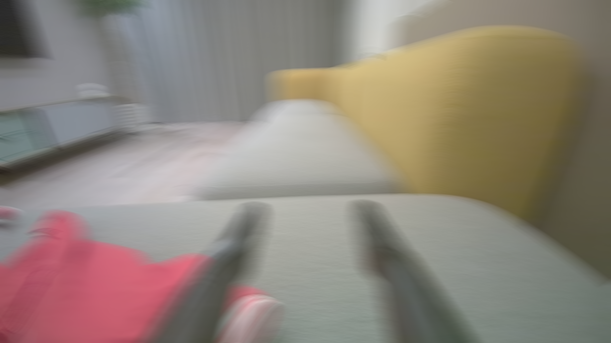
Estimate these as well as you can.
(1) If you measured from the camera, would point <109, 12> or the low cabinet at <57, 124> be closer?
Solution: low cabinet at <57, 124>
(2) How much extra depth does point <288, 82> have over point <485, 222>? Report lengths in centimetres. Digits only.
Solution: 232
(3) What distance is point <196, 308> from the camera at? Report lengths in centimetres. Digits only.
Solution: 6
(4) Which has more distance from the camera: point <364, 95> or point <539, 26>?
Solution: point <364, 95>
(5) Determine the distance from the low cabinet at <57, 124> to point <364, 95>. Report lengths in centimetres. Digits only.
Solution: 246
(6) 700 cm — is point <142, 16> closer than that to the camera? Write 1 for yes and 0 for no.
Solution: 1
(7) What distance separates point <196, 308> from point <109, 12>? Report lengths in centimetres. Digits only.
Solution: 392
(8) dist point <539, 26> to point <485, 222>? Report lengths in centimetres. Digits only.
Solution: 59
